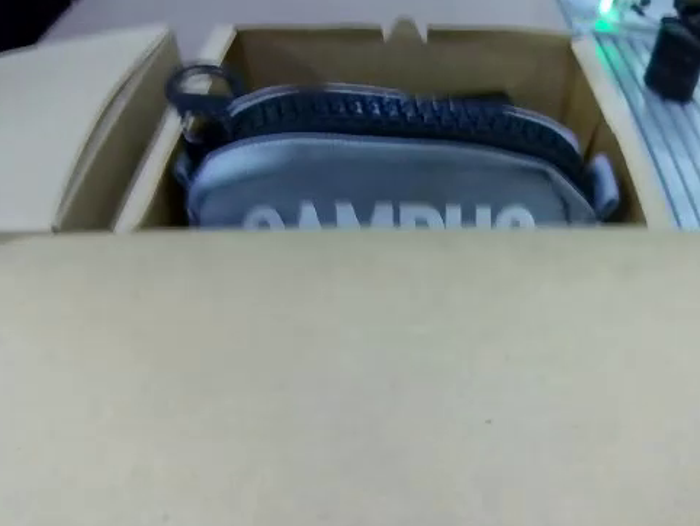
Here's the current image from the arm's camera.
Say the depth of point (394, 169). 9.8 inches
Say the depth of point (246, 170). 9.8 inches
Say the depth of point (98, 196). 10.1 inches
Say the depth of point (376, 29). 12.6 inches
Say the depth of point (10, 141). 10.2 inches
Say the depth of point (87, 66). 12.0 inches
